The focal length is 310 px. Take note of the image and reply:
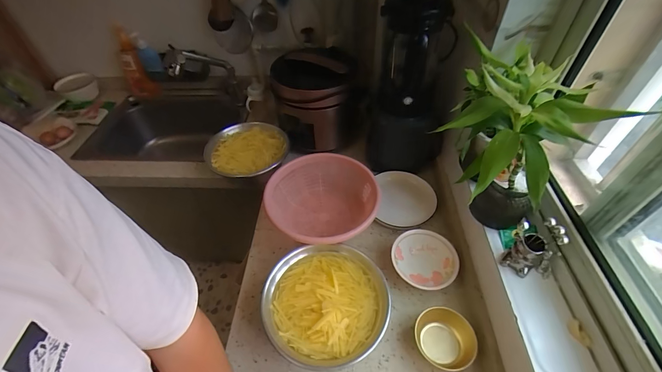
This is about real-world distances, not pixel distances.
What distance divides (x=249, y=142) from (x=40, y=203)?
766 mm

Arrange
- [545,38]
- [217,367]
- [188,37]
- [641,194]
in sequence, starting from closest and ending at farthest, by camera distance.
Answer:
[217,367] → [641,194] → [545,38] → [188,37]

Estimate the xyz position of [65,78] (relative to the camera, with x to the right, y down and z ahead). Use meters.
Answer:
(-1.061, -0.429, 1.219)

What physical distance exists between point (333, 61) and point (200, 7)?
0.488 metres

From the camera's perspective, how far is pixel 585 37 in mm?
518

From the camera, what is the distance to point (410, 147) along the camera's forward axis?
0.915 meters

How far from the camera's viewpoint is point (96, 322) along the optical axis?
261mm

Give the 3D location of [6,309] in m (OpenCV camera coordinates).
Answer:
(-0.205, 0.078, 0.193)

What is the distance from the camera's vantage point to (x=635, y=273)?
0.493 metres

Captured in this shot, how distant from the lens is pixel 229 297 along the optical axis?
4.865 feet

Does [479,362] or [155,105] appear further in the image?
[155,105]

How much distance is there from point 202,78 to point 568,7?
111.5 centimetres

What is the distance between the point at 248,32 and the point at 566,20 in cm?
88.2

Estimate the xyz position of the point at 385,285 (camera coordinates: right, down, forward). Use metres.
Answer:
(0.114, 0.210, 0.643)

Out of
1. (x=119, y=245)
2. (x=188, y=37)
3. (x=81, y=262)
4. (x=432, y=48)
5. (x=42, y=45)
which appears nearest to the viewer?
(x=81, y=262)

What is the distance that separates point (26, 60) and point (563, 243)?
5.705ft

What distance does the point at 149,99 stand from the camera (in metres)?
1.219

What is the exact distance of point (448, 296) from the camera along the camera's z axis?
2.264 feet

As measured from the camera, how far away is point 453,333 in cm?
61.7

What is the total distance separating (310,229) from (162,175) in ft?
1.685

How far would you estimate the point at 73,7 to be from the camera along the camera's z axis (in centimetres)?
109.1

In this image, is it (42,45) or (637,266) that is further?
(42,45)
